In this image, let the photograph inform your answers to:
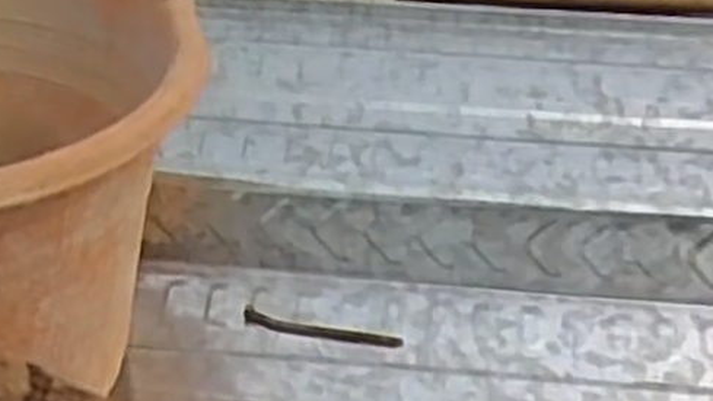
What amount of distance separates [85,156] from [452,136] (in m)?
0.314

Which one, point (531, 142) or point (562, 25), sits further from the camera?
point (562, 25)

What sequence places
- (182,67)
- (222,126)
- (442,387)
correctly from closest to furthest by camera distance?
1. (182,67)
2. (442,387)
3. (222,126)

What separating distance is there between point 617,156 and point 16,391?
52.3cm

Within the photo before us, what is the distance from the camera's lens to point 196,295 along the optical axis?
0.652m

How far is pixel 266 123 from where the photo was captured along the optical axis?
68.4 centimetres

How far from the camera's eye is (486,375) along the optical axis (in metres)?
0.615

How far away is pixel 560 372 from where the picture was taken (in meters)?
0.616

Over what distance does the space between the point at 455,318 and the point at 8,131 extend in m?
0.284

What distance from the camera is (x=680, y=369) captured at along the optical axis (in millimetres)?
621

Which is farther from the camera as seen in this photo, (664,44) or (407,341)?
(664,44)

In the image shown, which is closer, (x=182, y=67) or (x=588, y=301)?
(x=182, y=67)

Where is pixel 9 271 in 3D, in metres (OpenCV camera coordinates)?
(-0.139, 0.029, 0.429)

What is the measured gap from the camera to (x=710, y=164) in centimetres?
65.7

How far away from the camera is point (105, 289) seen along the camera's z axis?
1.617ft

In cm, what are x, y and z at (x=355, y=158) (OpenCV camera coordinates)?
(-0.1, -2.6, 65.3)

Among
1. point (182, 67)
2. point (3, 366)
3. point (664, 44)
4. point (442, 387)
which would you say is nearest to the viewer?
point (3, 366)

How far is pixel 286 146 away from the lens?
0.659 m

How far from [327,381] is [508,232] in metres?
0.139

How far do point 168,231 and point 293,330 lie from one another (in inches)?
3.92

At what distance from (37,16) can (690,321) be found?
1.379ft

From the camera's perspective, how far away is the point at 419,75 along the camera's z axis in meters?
0.706

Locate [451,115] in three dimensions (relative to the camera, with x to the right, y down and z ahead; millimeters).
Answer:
(60, -54, 687)
